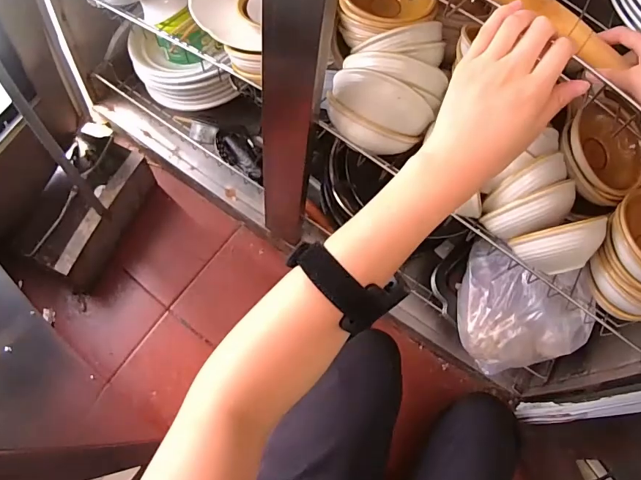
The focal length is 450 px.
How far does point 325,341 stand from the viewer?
28.1 centimetres

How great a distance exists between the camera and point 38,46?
0.682m

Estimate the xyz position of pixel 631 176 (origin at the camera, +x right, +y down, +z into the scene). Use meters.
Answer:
(0.415, -0.085, 0.495)

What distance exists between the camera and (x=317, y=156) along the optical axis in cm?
77.9

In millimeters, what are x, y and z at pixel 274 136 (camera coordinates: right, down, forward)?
(-59, -134, 574)

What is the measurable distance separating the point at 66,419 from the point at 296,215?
27.14 inches

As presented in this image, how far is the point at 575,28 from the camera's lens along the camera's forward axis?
298 mm

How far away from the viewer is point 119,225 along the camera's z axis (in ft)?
2.805

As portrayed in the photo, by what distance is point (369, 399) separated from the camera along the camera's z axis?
1.906 feet

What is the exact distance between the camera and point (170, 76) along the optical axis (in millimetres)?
831

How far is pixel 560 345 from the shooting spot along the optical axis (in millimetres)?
624

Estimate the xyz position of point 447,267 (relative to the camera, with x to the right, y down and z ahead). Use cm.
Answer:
(21.2, 4.7, 73.5)

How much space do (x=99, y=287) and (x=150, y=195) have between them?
22.8cm

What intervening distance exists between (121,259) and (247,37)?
560mm

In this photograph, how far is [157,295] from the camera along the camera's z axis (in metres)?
0.860
